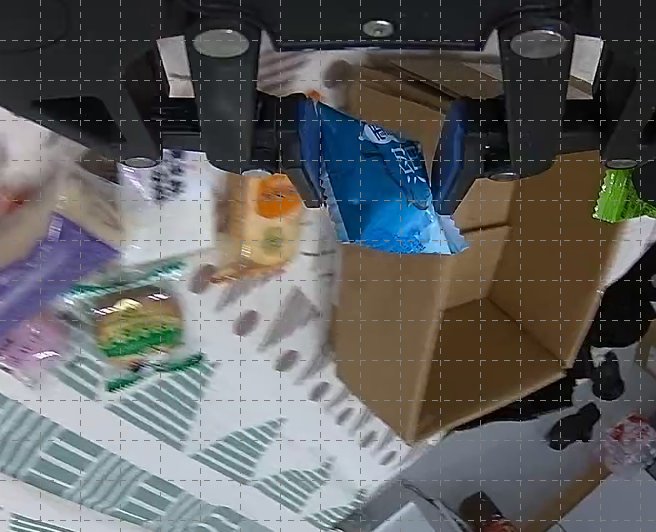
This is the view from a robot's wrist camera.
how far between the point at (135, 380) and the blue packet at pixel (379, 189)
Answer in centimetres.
Around 22.8 centimetres.
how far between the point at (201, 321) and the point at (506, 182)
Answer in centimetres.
About 23.5 centimetres, straight-line.
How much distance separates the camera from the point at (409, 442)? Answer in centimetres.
Approximately 30.5 centimetres.
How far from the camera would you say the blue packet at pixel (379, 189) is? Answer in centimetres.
13.0 centimetres from the camera.
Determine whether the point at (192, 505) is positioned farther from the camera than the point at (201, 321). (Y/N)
Y
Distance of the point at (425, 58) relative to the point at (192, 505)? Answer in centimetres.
They're about 36.5 centimetres apart.
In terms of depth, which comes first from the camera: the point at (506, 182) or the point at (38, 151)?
The point at (38, 151) is closer to the camera.
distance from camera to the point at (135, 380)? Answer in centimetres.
About 30.1 centimetres from the camera.
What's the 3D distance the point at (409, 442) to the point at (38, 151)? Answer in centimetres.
Just about 25.4 centimetres.
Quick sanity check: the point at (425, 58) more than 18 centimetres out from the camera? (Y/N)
Y
